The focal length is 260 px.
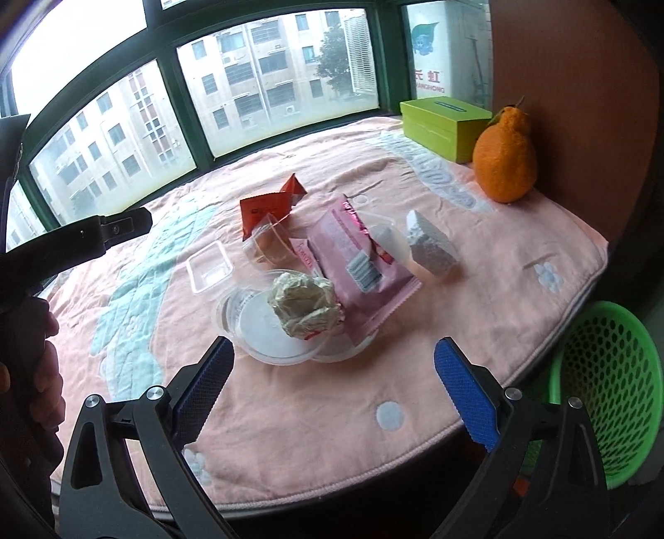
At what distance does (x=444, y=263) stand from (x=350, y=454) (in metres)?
0.191

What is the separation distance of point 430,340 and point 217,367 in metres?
0.178

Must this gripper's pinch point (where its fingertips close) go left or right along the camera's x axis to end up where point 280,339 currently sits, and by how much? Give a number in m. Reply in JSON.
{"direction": "left", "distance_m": 0.046}

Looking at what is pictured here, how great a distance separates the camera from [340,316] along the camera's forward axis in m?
0.193

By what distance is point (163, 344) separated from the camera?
10.06 inches

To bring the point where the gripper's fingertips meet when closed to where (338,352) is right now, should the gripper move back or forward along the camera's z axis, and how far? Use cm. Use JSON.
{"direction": "forward", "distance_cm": 7.8}

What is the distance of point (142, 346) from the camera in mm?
257

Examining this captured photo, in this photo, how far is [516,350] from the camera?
177 mm

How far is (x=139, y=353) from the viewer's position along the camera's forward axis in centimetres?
25.0

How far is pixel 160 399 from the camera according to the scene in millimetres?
60

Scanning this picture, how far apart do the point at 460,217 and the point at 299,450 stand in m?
0.329

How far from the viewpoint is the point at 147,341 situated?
0.858 ft

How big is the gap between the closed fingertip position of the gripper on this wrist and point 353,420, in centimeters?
9.6

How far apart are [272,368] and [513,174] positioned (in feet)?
1.245

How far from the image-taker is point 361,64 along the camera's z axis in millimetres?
614

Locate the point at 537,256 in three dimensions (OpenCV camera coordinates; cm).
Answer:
(24.9, -1.4, 24.1)

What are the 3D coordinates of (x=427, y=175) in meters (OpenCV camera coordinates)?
(0.163, -0.161, 0.406)

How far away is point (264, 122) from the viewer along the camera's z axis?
0.645m

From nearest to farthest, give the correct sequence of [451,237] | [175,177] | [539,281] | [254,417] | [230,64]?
[254,417]
[539,281]
[451,237]
[230,64]
[175,177]

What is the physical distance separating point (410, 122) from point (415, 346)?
508mm

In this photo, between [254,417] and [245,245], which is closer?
[254,417]

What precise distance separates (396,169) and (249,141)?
475 mm

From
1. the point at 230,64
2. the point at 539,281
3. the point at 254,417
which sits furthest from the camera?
the point at 230,64

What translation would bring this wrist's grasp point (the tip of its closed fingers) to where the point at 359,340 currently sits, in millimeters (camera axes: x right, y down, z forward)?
(20, 25, 81)

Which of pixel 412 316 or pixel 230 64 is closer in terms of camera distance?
pixel 412 316

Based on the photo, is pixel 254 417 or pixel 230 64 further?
pixel 230 64

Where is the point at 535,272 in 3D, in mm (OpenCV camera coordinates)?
(232, 5, 228)
